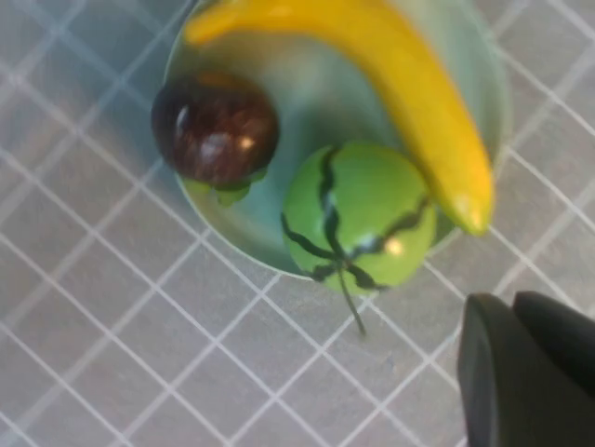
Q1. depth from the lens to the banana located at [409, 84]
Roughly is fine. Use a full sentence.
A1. In camera coordinates, the banana located at [409, 84] has a depth of 26 cm.

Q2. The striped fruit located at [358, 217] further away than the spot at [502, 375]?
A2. Yes.

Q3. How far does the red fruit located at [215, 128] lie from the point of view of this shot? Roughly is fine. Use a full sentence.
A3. From the lens, the red fruit located at [215, 128] is about 24 cm away.

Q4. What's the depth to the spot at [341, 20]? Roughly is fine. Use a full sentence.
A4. The spot at [341, 20] has a depth from the camera of 26 cm.

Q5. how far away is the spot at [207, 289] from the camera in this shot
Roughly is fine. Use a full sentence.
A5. By my estimate, the spot at [207, 289] is 29 cm from the camera.

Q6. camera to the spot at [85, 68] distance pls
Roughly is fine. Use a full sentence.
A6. The range from the camera to the spot at [85, 68] is 28 cm.

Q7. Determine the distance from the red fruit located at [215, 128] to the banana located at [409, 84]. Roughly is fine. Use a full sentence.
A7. distance from the red fruit located at [215, 128] to the banana located at [409, 84] is roughly 9 cm

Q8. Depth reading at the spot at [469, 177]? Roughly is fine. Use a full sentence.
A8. From the viewpoint of this photo, the spot at [469, 177] is 26 cm away.

